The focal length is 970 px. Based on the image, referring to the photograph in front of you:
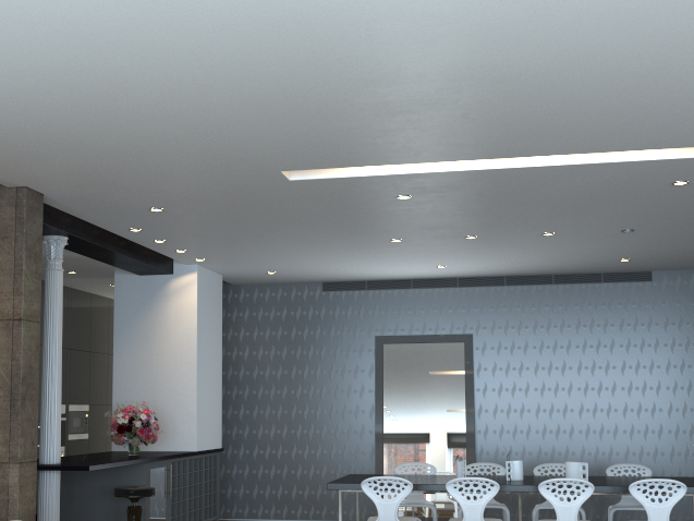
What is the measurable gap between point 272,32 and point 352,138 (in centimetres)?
171

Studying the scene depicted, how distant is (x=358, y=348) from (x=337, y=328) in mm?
373

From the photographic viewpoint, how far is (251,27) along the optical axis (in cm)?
414

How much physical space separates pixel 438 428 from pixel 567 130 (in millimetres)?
6540

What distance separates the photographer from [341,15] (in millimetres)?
4036

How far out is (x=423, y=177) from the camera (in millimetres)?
6822

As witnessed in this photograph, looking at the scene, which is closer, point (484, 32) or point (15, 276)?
point (484, 32)

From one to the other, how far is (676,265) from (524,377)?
216 cm

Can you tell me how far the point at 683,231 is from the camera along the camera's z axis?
9066 millimetres

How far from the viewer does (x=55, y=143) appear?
583 cm

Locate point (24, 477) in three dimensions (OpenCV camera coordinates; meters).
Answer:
(-2.28, 1.54, 6.69)

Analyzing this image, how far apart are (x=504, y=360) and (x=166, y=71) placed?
26.0 feet

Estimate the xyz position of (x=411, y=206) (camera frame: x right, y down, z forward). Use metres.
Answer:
(0.51, -0.43, 7.80)

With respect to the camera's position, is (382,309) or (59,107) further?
(382,309)

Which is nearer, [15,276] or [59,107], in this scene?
[59,107]

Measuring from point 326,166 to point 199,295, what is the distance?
4.62 metres

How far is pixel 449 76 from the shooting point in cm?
479

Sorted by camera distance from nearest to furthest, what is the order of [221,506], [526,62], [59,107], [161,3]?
1. [161,3]
2. [526,62]
3. [59,107]
4. [221,506]

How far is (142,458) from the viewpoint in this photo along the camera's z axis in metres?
8.96

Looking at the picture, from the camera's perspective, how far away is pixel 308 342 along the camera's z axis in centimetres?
1220

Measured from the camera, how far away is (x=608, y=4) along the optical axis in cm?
399

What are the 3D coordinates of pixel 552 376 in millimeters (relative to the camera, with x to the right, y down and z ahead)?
(2465, 1394, 11629)

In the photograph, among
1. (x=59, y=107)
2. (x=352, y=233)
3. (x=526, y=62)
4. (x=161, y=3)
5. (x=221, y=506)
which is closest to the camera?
(x=161, y=3)
